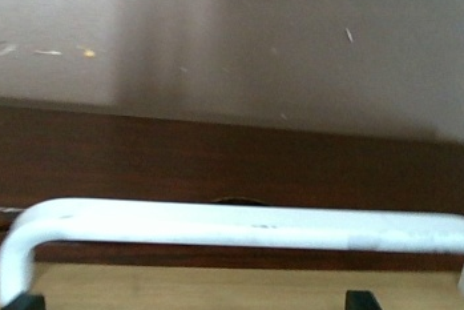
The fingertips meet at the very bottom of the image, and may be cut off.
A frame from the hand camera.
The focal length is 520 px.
Looking at the gripper, is the white loop handle near (249,229) off to its left or its right?
right
Homework: given the wrist camera view, must the robot's hand move up or down to point directly at the white loop handle near (249,229)?
up
Estimate the distance from the camera to the pale wooden backing strip near (235,298). Use centimeters. A rough figure will do.
17 centimeters
Am I to the right of the pale wooden backing strip near (235,298), meaning I should slide left?
no
